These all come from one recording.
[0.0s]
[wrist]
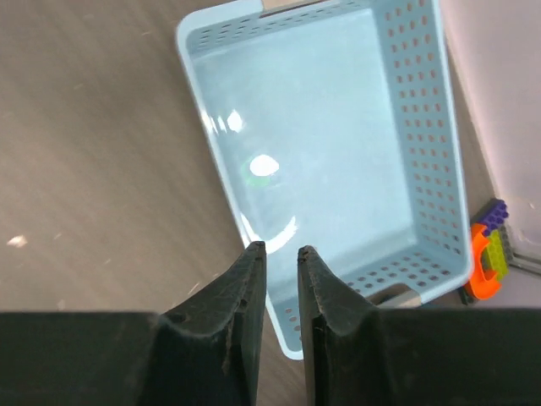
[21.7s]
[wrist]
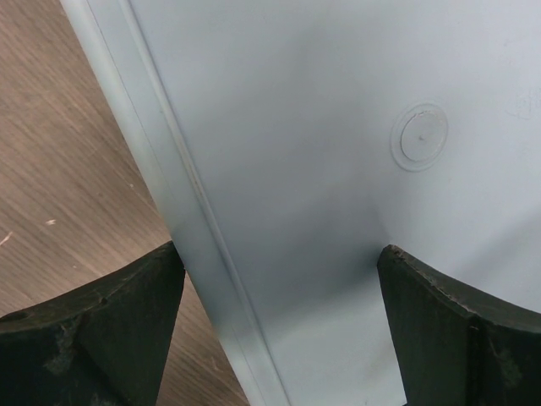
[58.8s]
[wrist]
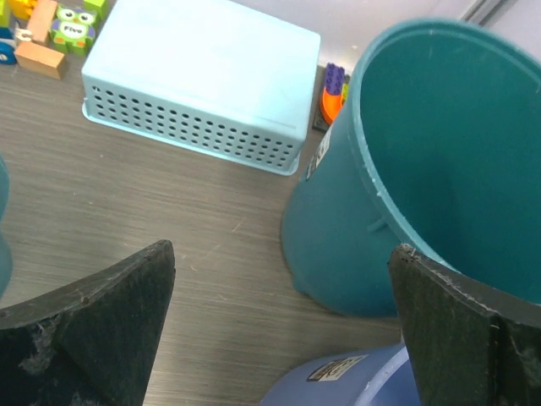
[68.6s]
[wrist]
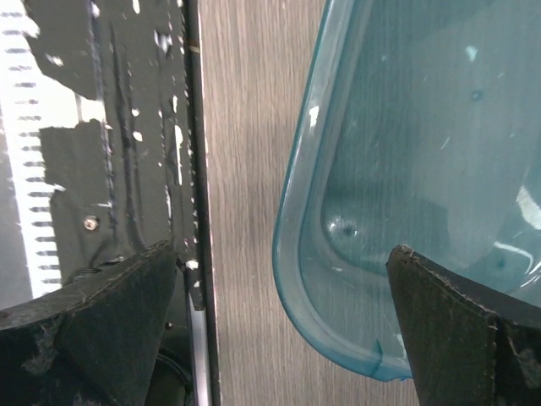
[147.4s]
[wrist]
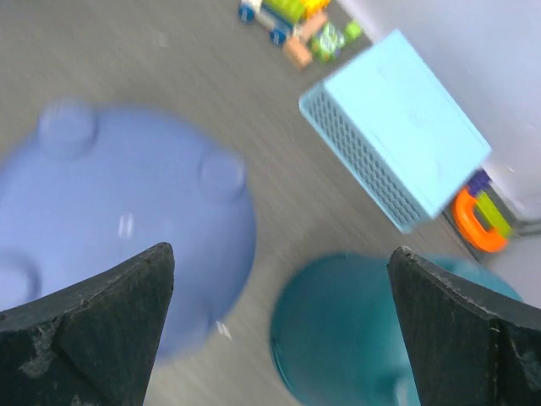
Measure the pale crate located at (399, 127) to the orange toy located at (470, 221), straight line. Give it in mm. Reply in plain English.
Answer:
I get 229 mm.
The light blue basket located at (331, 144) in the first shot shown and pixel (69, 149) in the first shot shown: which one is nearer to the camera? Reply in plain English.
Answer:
That would be pixel (69, 149) in the first shot shown.
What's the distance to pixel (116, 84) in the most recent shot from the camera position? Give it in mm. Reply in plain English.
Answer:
Somewhere near 540 mm.
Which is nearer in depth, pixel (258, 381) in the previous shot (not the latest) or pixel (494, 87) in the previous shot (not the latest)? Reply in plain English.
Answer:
Pixel (494, 87) in the previous shot (not the latest) is closer to the camera.
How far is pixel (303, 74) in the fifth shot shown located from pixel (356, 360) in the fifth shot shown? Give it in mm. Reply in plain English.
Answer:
About 460 mm, straight-line.
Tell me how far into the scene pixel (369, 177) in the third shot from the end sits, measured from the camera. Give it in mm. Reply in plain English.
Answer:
221 mm or so.
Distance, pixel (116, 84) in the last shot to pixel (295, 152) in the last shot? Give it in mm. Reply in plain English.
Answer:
That's roughly 281 mm.
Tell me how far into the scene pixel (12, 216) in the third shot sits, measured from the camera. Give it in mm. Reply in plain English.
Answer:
It's 412 mm away.
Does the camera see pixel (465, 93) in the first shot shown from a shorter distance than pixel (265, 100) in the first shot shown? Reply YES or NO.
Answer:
NO
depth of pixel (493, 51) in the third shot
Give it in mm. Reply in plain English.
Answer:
311 mm from the camera.
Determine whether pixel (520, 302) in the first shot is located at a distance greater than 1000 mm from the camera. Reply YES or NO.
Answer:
NO
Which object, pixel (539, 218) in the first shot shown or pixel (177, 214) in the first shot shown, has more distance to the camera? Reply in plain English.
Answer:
Probably pixel (539, 218) in the first shot shown.
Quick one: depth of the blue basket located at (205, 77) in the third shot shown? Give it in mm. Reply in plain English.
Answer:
447 mm or so.
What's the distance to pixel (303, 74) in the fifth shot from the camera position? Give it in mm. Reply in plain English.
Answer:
Close to 618 mm.
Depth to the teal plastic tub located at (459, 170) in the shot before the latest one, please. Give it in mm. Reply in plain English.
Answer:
The teal plastic tub located at (459, 170) in the shot before the latest one sits about 268 mm away.
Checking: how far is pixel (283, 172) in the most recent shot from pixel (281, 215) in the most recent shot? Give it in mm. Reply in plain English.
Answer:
Just about 69 mm.
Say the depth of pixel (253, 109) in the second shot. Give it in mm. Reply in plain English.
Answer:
Close to 114 mm.
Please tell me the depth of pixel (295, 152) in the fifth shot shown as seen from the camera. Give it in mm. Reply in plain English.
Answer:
Maybe 587 mm.
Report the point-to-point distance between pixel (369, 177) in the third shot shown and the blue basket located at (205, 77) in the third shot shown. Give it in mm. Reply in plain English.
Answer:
About 298 mm apart.
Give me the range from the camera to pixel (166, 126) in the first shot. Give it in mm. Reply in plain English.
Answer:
It's 329 mm away.
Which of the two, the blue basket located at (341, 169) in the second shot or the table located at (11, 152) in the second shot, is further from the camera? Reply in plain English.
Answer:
The table is more distant.
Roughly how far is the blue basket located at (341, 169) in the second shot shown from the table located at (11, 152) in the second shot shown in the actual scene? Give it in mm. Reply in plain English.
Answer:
146 mm or so.
